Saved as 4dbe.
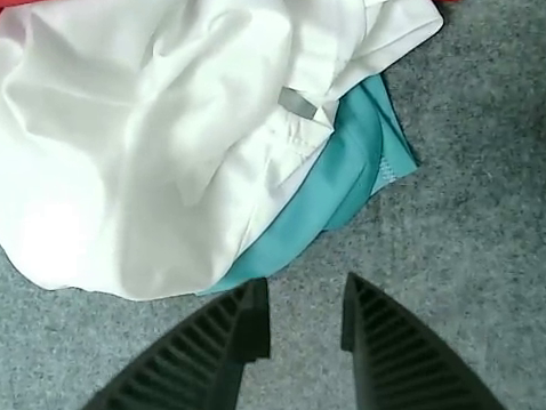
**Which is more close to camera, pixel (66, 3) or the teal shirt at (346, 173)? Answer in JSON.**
{"result": "pixel (66, 3)"}

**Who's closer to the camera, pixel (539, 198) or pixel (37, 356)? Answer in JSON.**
{"result": "pixel (539, 198)"}

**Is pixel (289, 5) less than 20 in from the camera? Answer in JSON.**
{"result": true}

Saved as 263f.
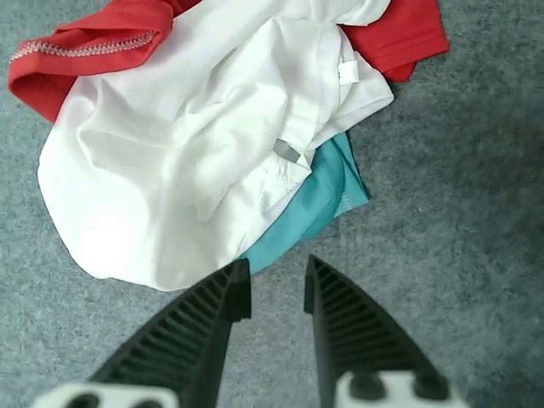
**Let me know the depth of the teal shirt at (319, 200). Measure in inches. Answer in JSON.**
{"result_in": 10.3}

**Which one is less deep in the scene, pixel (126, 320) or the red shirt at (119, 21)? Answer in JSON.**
{"result": "red shirt at (119, 21)"}

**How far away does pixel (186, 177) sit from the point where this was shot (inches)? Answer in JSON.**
{"result_in": 8.9}

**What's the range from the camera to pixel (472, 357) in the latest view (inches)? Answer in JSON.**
{"result_in": 10.1}

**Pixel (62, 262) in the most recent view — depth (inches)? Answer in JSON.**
{"result_in": 13.6}

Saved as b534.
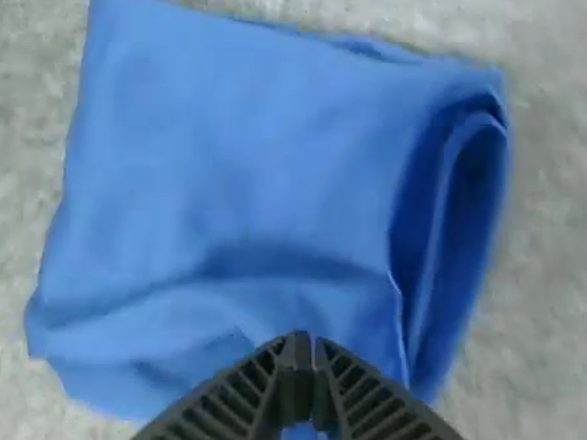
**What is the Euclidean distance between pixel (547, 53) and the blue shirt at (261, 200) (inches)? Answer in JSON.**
{"result_in": 5.2}

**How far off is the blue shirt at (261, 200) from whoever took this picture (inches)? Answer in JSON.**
{"result_in": 9.1}

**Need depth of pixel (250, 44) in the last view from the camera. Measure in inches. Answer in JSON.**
{"result_in": 9.1}

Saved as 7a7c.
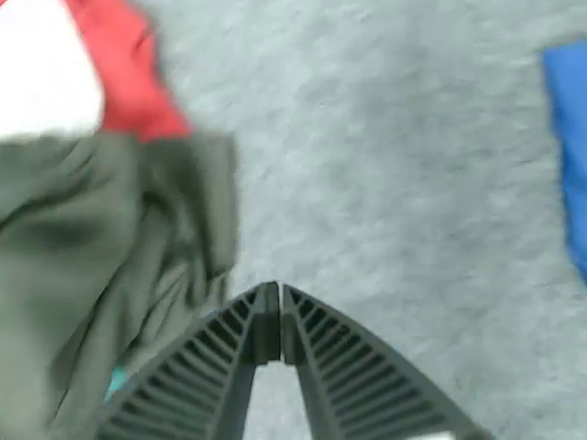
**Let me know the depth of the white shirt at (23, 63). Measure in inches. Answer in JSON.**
{"result_in": 10.9}

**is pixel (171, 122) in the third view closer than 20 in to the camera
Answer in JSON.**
{"result": true}

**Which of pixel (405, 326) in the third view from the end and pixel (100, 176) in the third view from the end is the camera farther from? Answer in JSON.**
{"result": "pixel (405, 326) in the third view from the end"}

